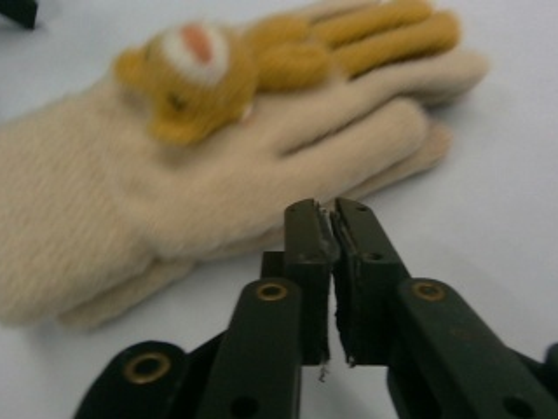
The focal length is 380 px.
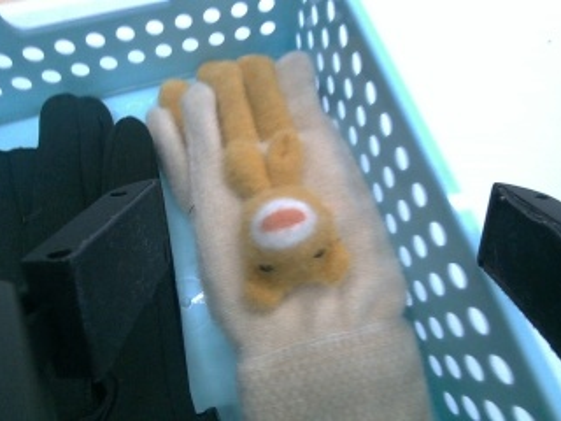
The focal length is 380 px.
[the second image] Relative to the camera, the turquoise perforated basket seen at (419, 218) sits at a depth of 135 mm.
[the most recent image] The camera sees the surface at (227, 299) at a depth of 143 mm.
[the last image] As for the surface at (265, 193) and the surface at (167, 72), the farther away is the surface at (167, 72).
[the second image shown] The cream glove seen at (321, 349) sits 137 mm from the camera.
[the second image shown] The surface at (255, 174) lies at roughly 153 mm from the camera.
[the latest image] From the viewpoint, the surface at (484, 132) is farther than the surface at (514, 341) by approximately 122 mm.
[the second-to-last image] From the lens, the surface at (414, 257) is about 137 mm away.
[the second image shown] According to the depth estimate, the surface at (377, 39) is 139 mm from the camera.
